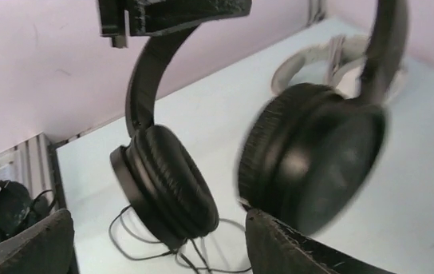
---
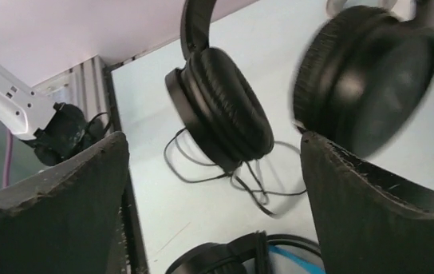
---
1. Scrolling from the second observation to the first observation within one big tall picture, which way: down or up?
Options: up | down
up
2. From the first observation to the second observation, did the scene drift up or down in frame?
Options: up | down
up
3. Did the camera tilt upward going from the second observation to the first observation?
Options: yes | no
yes
